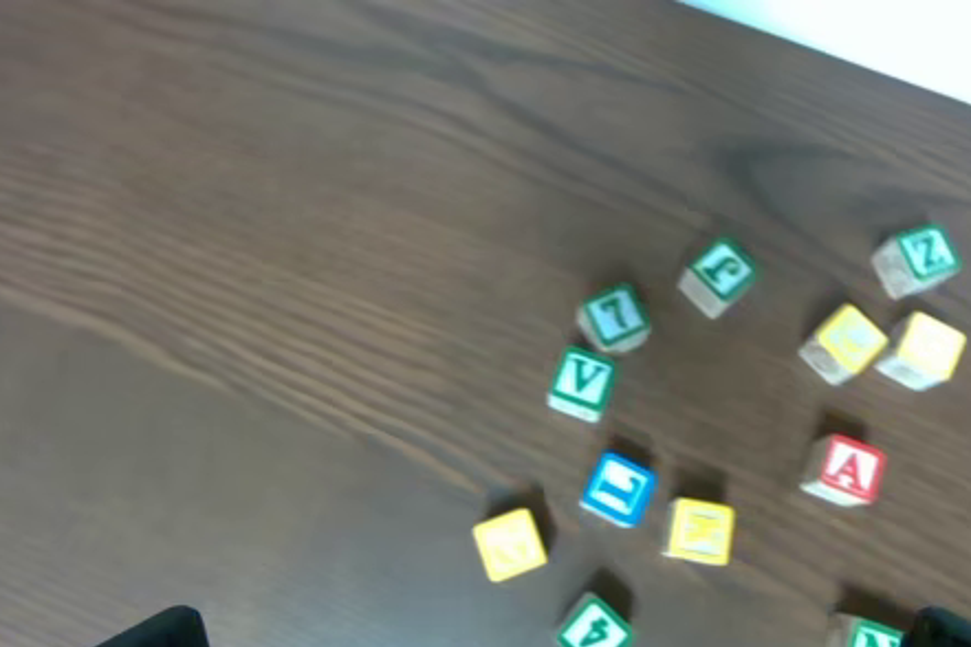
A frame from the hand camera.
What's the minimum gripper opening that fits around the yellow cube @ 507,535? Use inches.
1.2
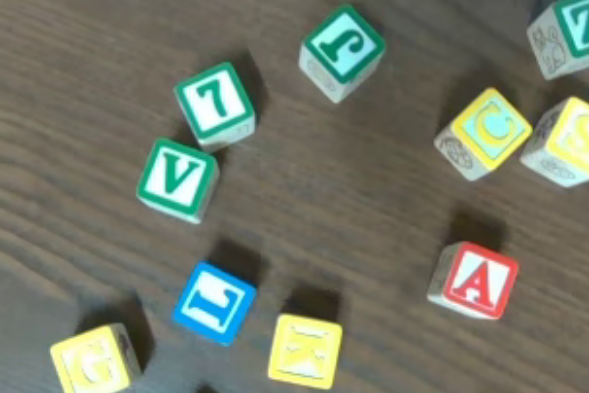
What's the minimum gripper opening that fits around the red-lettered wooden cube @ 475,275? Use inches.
1.4
